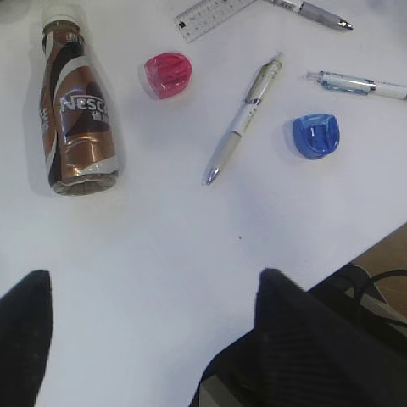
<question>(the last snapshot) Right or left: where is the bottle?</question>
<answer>Left</answer>
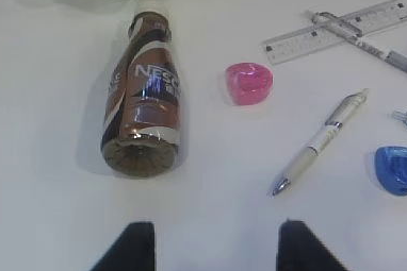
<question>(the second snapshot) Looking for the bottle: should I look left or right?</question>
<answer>Left</answer>
